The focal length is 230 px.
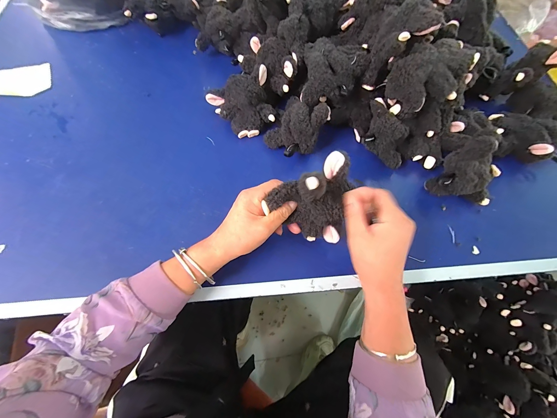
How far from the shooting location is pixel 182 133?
17.91 inches

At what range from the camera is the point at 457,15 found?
0.416m

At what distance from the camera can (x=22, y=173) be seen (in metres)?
0.410

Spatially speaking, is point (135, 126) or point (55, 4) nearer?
point (135, 126)

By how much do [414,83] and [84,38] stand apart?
741 millimetres

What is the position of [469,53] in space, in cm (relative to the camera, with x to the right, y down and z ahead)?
(28.0, -22.8, 34.3)

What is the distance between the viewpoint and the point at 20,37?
54.6 centimetres

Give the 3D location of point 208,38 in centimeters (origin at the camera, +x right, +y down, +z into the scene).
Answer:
(-15.6, -37.9, 52.1)

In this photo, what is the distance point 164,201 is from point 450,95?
486 mm

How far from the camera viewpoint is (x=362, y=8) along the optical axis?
1.398 feet

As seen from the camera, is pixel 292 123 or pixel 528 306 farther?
pixel 528 306

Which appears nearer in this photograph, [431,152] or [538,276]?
[431,152]

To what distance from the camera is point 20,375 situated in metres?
0.218

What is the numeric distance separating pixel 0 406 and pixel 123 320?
0.100 metres

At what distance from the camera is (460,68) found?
347mm

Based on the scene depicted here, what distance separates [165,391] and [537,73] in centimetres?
88.7

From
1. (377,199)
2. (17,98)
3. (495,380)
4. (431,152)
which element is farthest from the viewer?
(495,380)

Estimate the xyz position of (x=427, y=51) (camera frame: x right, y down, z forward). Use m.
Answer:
(0.221, -0.234, 0.348)

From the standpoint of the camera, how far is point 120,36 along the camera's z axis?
572mm

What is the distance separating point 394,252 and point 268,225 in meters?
0.151

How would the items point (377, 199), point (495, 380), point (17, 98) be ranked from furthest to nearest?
1. point (495, 380)
2. point (17, 98)
3. point (377, 199)

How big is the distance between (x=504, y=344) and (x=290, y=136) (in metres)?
0.831

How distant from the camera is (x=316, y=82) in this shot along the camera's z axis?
400 mm
